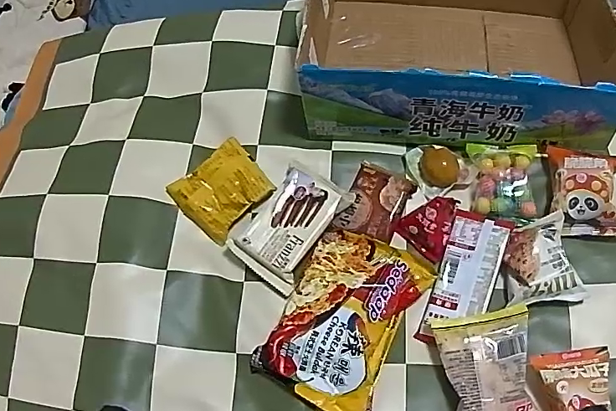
Would a hand coming straight in from the left edge of the frame pass the large noodle pack at (341,327)'s horizontal position before reaching the yellow pack at (220,189)'s?

no

If this photo were flipped left-to-right, on which side would the bear-print pillow at (15,43) appear, left or right?

right

If this camera image were flipped horizontally twice, which side of the large noodle pack at (341,327) would the yellow pack at (220,189) be on: left or right?

left

